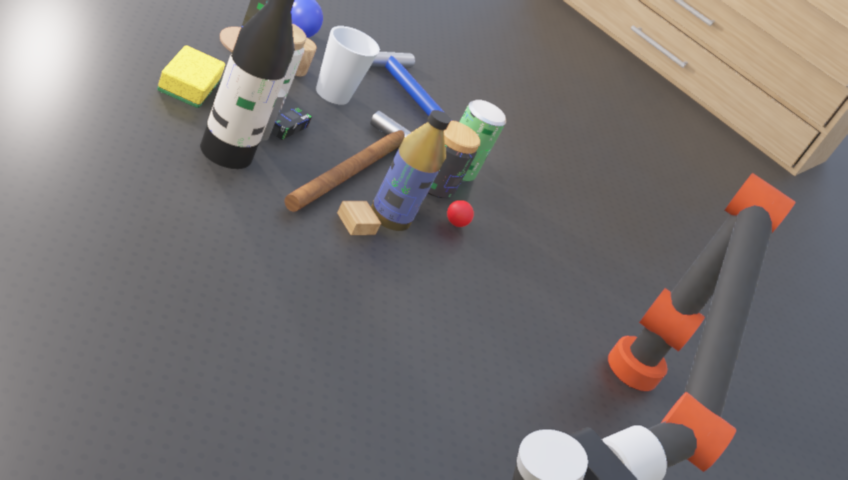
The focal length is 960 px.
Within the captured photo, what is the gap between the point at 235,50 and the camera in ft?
4.101

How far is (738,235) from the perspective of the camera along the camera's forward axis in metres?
1.197

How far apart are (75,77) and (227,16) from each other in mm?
394

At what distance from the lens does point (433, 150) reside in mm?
1315

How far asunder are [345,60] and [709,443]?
0.839 m

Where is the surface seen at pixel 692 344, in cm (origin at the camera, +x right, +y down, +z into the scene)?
(41.6, 16.2, 148.5)

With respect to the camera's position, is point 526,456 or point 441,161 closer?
point 526,456

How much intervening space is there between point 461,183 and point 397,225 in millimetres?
225

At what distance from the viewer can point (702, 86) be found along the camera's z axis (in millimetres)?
2322

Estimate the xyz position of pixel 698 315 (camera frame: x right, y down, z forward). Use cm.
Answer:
(36.8, 10.1, 128.3)

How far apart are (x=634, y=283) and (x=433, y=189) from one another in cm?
36.5

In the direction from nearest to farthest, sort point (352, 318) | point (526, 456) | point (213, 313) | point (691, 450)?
point (526, 456) < point (691, 450) < point (213, 313) < point (352, 318)

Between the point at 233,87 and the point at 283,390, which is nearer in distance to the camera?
the point at 283,390

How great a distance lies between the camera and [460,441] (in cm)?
111.3

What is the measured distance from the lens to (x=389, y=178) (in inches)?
53.31

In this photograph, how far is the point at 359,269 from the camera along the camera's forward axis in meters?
1.282

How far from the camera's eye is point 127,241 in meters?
1.137
